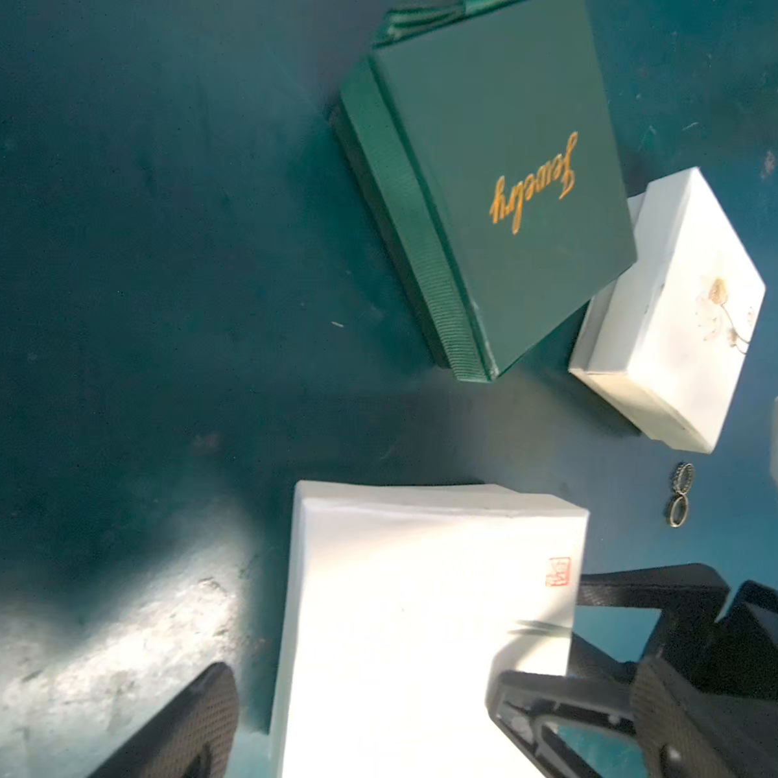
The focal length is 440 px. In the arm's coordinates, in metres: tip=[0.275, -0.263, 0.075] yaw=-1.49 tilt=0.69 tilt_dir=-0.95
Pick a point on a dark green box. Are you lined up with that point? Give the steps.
Dark green box: pixel (470, 117)
Spot straight below the gripper: (391, 616)
Offset right in the image: about 0.029 m
Offset up in the image: about 0.119 m
Image right, in the arm's axes = (cos(yaw), sin(yaw)) = (cos(-1.49), sin(-1.49)) = (0.081, -0.997)
Image up, in the arm's axes = (-sin(yaw), cos(yaw)) = (0.997, 0.081)
Move = offset right * image right + offset up * image up = 0.029 * (0.081, -0.997) + 0.119 * (0.997, 0.081) = (0.121, -0.019) m
New position = tip + move = (0.275, -0.263) + (0.121, -0.019) = (0.396, -0.282) m
Distance to move = sqrt(0.121^2 + (-0.019)^2) = 0.122 m
Lined up (within 0.02 m)? 0.122 >= 0.02, so no
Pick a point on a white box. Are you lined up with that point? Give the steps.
White box: pixel (664, 338)
Spot straight below the gripper: (391, 616)
Offset right in the image: about 0.131 m
Offset up in the image: about 0.066 m
Image right, in the arm's axes = (cos(yaw), sin(yaw)) = (cos(-1.49), sin(-1.49)) = (0.081, -0.997)
Image up, in the arm's axes = (-sin(yaw), cos(yaw)) = (0.997, 0.081)
Move = offset right * image right + offset up * image up = 0.131 * (0.081, -0.997) + 0.066 * (0.997, 0.081) = (0.076, -0.125) m
New position = tip + move = (0.275, -0.263) + (0.076, -0.125) = (0.351, -0.388) m
Distance to move = sqrt(0.076^2 + (-0.125)^2) = 0.146 m
Lined up (within 0.02 m)? 0.146 >= 0.02, so no
